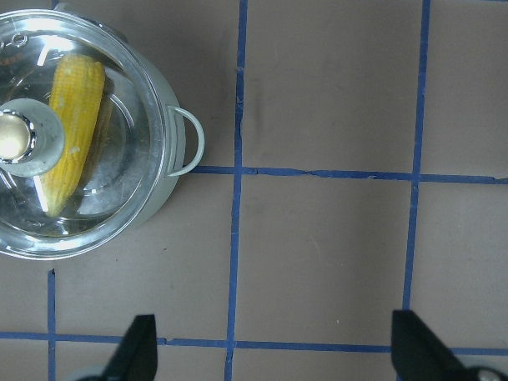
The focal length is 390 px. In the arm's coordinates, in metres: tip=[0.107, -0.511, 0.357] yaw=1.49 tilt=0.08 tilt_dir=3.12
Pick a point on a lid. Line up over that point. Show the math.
Lid: pixel (69, 120)
Where the gripper would land: (254, 221)
Offset right in the picture: about -0.198 m
Offset up in the picture: about 0.123 m
Picture right, in the arm's axes = (cos(yaw), sin(yaw)) = (cos(1.49), sin(1.49)) = (0.081, 0.997)
Picture up, in the arm's axes = (-sin(yaw), cos(yaw)) = (-0.997, 0.081)
Move = offset right * picture right + offset up * picture up = -0.198 * (0.081, 0.997) + 0.123 * (-0.997, 0.081) = (-0.139, -0.187) m
Target = tip + move = (0.107, -0.511) + (-0.139, -0.187) = (-0.032, -0.698) m
Length of the move = sqrt((-0.139)^2 + (-0.187)^2) = 0.233 m
Lined up before the move (within 0.02 m)? 0.233 >= 0.02, so no
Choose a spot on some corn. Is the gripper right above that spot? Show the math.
Corn: pixel (78, 77)
Where the gripper would land: (254, 221)
Offset right in the picture: about -0.186 m
Offset up in the picture: about 0.169 m
Picture right, in the arm's axes = (cos(yaw), sin(yaw)) = (cos(1.49), sin(1.49)) = (0.081, 0.997)
Picture up, in the arm's axes = (-sin(yaw), cos(yaw)) = (-0.997, 0.081)
Move = offset right * picture right + offset up * picture up = -0.186 * (0.081, 0.997) + 0.169 * (-0.997, 0.081) = (-0.184, -0.172) m
Target = tip + move = (0.107, -0.511) + (-0.184, -0.172) = (-0.077, -0.683) m
Length of the move = sqrt((-0.184)^2 + (-0.172)^2) = 0.252 m
Lined up (within 0.02 m)? 0.252 >= 0.02, so no
